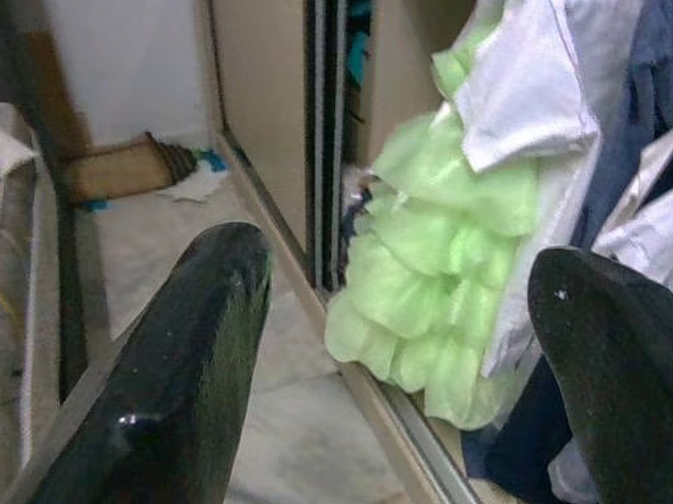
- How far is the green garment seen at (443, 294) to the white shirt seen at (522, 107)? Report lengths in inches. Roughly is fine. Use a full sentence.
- A string stretched from the green garment seen at (443, 294) to the white shirt seen at (522, 107) would measure 10 inches.
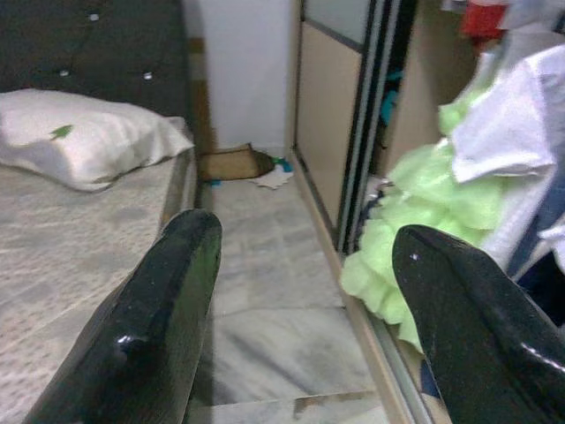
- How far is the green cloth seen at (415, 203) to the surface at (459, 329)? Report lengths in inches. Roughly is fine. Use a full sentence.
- A string stretched from the green cloth seen at (415, 203) to the surface at (459, 329) would measure 25 inches.
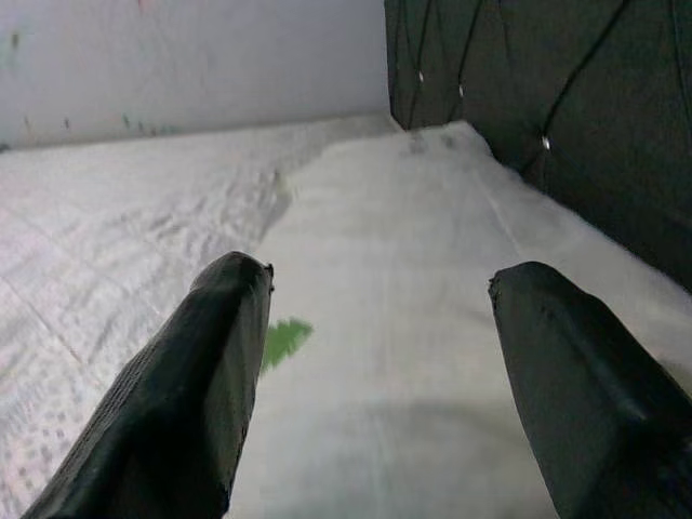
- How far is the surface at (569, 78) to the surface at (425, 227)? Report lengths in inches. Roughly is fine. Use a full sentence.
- A string stretched from the surface at (569, 78) to the surface at (425, 227) would measure 8 inches.
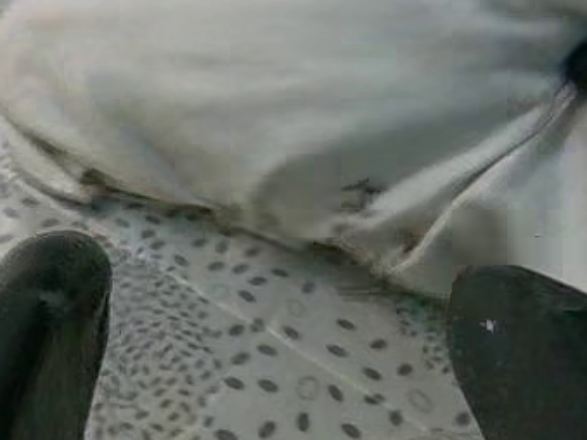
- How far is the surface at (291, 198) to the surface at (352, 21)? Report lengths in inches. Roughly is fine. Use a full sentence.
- A string stretched from the surface at (291, 198) to the surface at (352, 21) would measure 3 inches.
